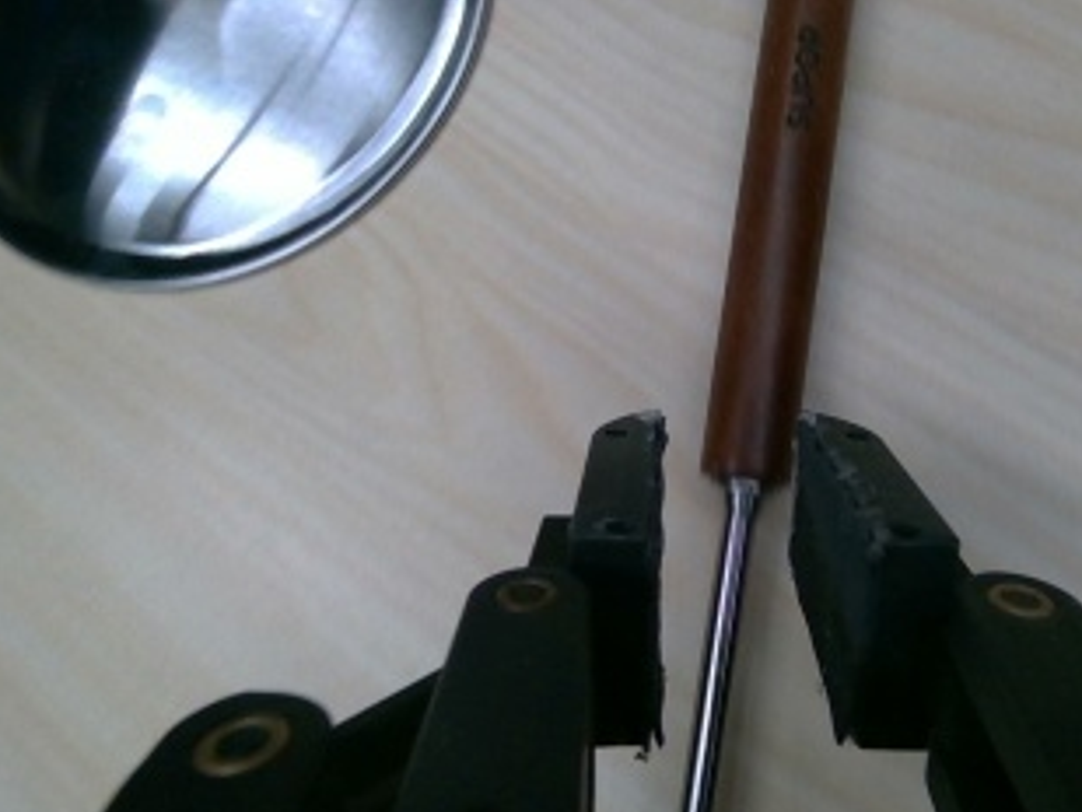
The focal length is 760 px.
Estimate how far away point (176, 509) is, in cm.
17.0
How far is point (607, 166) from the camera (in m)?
0.169
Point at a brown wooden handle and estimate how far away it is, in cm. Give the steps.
Location: (751, 330)
Edge pixels: (737, 231), (820, 243)
Size in pixels = √((820 − 737)² + (243 − 231)²) = 84 px
True size ≈ 1.7 cm
Depth = focal length × true size ÷ size in pixels = 760 × 1.7 ÷ 84 = 15.4 cm
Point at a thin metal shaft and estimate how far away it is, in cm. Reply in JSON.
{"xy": [740, 488], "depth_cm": 14.7}
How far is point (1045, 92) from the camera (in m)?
0.158
